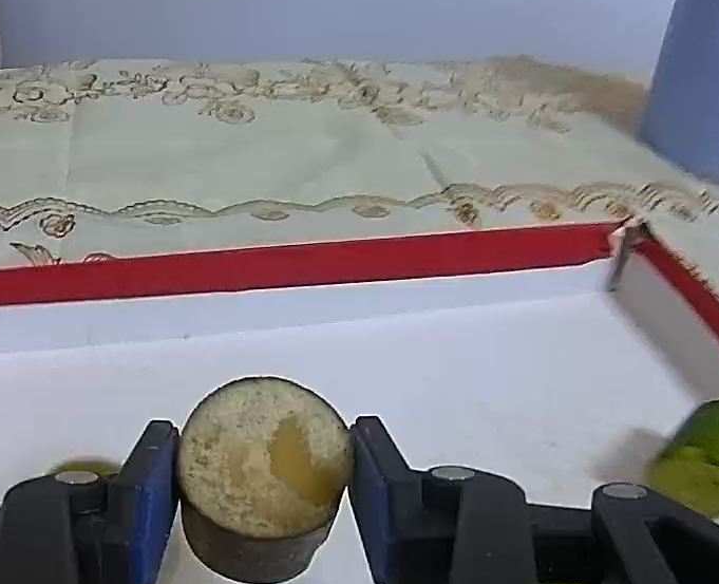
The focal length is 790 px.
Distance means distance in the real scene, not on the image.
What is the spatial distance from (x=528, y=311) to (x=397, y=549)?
9.68 inches

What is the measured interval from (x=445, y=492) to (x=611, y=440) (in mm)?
193

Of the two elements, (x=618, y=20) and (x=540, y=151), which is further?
(x=618, y=20)

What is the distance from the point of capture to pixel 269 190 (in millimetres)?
417

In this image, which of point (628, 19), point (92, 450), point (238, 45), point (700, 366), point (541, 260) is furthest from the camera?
point (238, 45)

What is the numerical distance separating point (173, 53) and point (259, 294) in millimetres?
977

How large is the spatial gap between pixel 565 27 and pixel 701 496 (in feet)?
3.182

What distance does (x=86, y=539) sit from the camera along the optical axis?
93 mm

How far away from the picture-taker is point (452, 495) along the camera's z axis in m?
0.105

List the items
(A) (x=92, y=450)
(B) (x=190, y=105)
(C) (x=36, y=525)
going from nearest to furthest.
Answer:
1. (C) (x=36, y=525)
2. (A) (x=92, y=450)
3. (B) (x=190, y=105)

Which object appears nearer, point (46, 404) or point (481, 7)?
point (46, 404)

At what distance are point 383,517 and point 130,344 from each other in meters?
0.201

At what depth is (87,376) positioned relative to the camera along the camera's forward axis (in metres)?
0.270

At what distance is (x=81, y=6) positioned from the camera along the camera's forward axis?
114.3 centimetres

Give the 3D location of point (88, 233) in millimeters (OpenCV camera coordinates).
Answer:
(-127, -27, 355)

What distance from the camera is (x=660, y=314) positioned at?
33.0 cm

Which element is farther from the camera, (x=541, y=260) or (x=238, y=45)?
(x=238, y=45)

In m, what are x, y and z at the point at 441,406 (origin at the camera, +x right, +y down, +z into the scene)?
(0.030, 0.041, 0.284)

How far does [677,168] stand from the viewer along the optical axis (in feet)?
1.750

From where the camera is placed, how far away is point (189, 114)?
485 millimetres

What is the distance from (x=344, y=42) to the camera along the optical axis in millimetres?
1127

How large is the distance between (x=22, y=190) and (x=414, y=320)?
0.216 meters

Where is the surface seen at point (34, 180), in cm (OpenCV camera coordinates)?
(-17.3, -5.9, 39.3)
